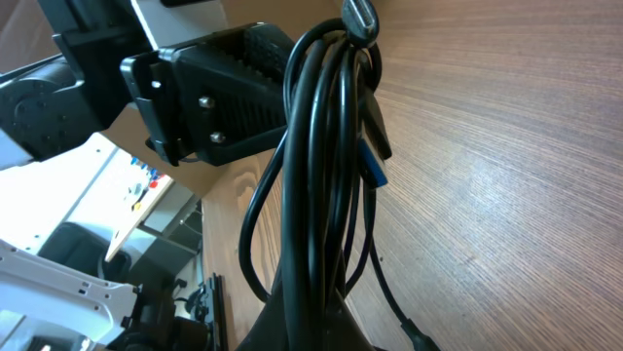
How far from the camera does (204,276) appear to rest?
0.694 m

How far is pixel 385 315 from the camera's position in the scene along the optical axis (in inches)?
13.23

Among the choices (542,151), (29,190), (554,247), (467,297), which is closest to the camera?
(554,247)

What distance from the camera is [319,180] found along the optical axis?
0.240 feet

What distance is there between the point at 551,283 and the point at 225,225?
25.37 inches

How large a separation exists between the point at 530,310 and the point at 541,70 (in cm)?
26.6

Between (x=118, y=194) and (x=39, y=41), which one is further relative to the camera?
(x=118, y=194)

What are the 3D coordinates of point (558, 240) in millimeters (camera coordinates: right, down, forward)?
(208, 54, 260)

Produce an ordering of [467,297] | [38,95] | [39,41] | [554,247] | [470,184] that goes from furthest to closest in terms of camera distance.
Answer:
[39,41]
[470,184]
[467,297]
[554,247]
[38,95]

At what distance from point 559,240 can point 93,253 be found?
284.3 centimetres

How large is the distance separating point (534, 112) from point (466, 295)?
0.208m

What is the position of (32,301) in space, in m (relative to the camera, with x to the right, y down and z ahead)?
(-0.314, 0.144, 0.356)

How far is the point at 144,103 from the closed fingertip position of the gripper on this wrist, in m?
0.134

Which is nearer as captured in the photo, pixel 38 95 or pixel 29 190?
pixel 38 95

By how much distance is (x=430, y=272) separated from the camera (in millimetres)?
326

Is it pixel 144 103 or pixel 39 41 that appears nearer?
pixel 144 103

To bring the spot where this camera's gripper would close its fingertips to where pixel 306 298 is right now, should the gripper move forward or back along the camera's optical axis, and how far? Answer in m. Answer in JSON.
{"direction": "back", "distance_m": 0.026}

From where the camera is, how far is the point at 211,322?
1.734 feet

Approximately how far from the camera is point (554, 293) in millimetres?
244

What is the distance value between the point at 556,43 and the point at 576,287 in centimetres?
28.1

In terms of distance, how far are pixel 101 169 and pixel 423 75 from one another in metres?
2.526

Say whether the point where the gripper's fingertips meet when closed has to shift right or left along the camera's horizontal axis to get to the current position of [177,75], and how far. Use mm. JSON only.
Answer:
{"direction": "left", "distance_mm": 65}

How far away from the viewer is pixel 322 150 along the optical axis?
0.242 ft

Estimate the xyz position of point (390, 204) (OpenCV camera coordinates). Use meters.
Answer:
(0.109, 0.038, 0.415)

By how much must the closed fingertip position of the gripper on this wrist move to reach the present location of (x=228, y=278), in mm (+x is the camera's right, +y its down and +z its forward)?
(-156, 167, 520)

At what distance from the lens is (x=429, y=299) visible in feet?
1.019

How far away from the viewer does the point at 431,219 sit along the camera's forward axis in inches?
14.10
